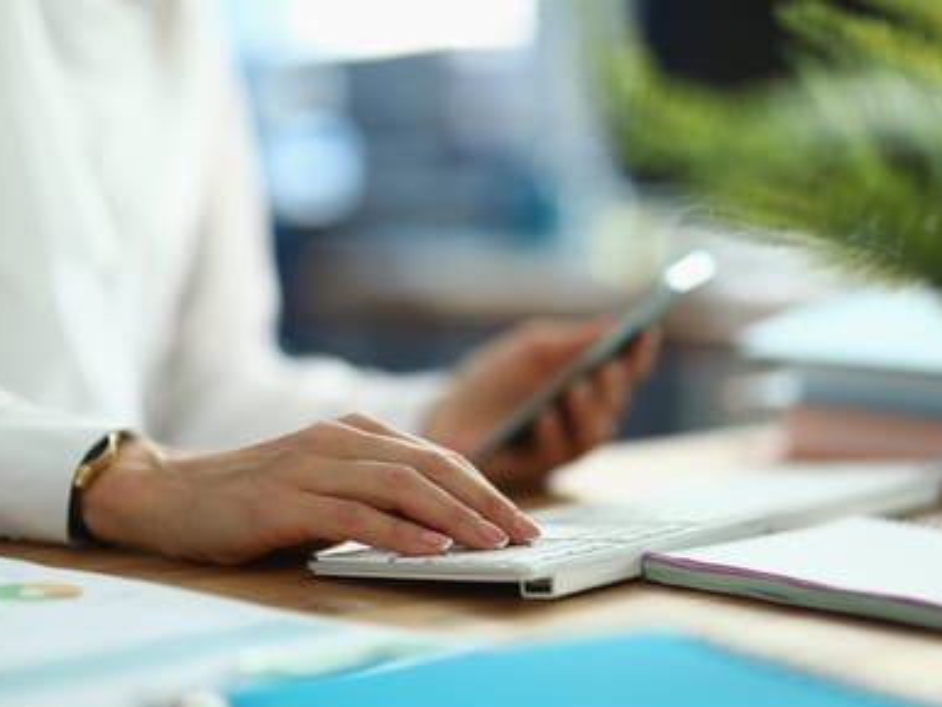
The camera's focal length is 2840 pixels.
Find the distance between the white keyboard at [656, 527] and the camera. A rough figure will do.
Answer: Relative to the camera, the white keyboard at [656, 527] sits at a depth of 1.2 m.
Tell me the distance from the viewpoint to the smartphone. A rough figure will do.
Answer: The distance from the camera to the smartphone is 1.4 m.
Of the surface at [135, 458] and the surface at [889, 395], which sits deeper in the scene?
Answer: For the surface at [135, 458] versus the surface at [889, 395], the deeper object is the surface at [889, 395].
what is distance of the surface at [223, 468] to the camera
A rough figure will do.
Answer: The surface at [223, 468] lies at roughly 1.2 m from the camera.
Next, the distance between the smartphone at [603, 348] and the white keyboard at [656, 527]. A rough figure will do.
Answer: Going straight from the smartphone at [603, 348] to the white keyboard at [656, 527] covers 0.2 m.
What depth would a depth sensor at the camera report for the surface at [857, 431]? A rough figure will do.
Answer: The distance between the lens and the surface at [857, 431] is 1.5 m.
What's the as-the-crow-flies distance from the surface at [223, 468] to the surface at [857, 431]? A rough figure will do.
Answer: The segment joining the surface at [223, 468] and the surface at [857, 431] has a length of 0.5 m.
